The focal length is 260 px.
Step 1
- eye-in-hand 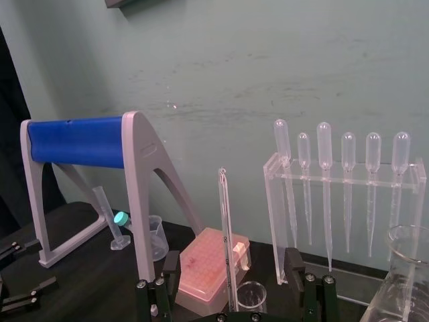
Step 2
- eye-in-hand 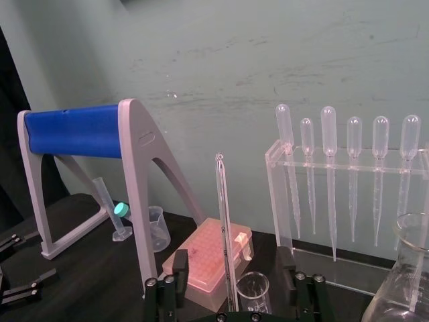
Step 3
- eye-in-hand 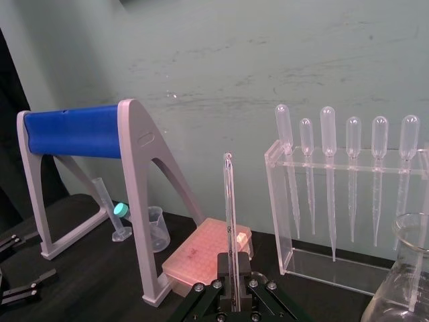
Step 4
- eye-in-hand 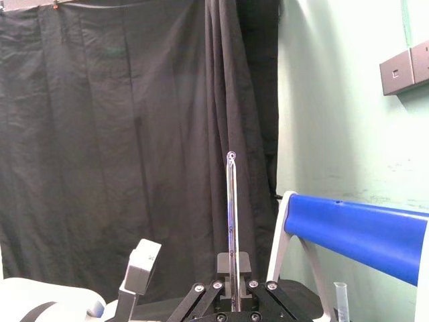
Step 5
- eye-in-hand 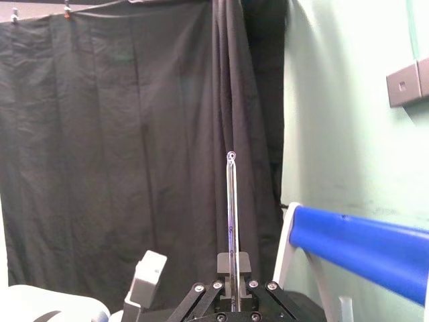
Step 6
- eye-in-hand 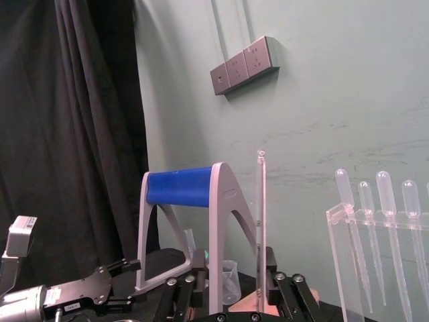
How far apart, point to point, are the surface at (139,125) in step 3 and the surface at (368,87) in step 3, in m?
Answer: 0.436
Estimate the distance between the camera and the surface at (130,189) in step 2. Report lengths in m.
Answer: 0.336
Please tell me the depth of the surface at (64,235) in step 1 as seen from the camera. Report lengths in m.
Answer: 0.620
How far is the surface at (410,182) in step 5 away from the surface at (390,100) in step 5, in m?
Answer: 0.218
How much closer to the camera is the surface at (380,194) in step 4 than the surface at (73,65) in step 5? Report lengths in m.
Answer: 0.451
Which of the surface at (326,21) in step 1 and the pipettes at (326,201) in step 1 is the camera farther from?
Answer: surface at (326,21) in step 1
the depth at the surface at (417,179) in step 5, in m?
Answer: 0.656
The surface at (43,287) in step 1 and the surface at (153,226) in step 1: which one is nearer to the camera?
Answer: surface at (43,287) in step 1
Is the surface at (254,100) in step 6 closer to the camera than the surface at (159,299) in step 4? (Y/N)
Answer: Y
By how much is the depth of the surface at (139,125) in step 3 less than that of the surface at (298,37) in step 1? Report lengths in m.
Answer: 0.202
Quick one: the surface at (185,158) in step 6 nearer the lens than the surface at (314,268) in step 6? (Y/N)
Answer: N
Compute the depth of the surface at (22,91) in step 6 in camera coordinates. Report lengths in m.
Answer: 1.098
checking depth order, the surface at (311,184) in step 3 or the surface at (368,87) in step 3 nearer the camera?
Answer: surface at (311,184) in step 3
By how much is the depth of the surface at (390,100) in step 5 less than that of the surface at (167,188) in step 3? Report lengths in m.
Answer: 0.295
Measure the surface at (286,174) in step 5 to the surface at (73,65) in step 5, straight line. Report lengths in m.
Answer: 1.151
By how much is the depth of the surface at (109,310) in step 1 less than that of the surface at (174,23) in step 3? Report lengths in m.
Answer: 0.255
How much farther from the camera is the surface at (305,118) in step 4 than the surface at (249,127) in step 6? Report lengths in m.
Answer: 0.237
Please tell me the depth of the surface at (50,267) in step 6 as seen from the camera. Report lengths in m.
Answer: 1.110
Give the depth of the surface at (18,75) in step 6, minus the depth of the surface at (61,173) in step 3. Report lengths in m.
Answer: -0.172
